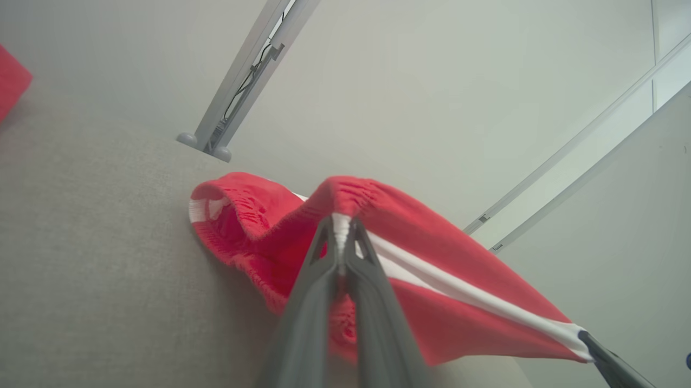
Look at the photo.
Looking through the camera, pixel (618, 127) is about 923 mm away.
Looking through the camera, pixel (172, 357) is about 142 mm away.
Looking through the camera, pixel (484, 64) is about 656 mm away.
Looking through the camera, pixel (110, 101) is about 468 mm away.
